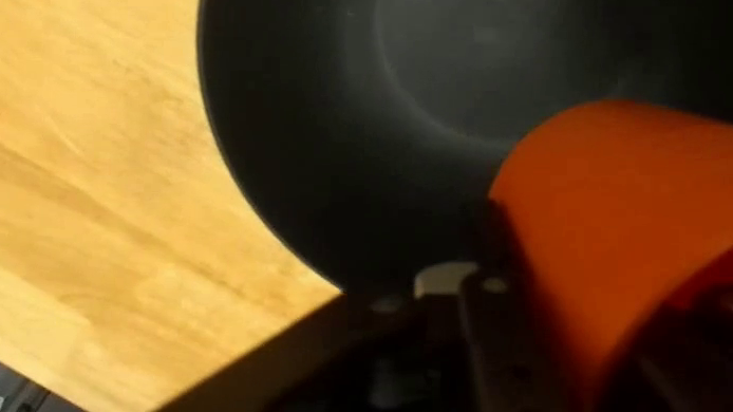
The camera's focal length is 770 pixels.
Please tell me the depth of pixel (569, 11) as seen from the camera. Give it in centimetres. Tell me briefly.
Along the camera's viewing axis, pixel (569, 11) is 25.6 centimeters out.
Which of pixel (227, 7) and pixel (515, 91) is the camera farther from? Answer in a sentence.
When pixel (227, 7) and pixel (515, 91) are compared by camera distance, the farther is pixel (515, 91).
From the camera, how far is pixel (177, 161) in centimetres? Tell me briefly.
The camera's distance to pixel (177, 161) comes out to 33.7 centimeters.
Pixel (515, 91) from pixel (108, 362), distance in centimetres? Answer in a sentence.
A string stretched from pixel (515, 91) to pixel (108, 362) would measure 27.4 centimeters.
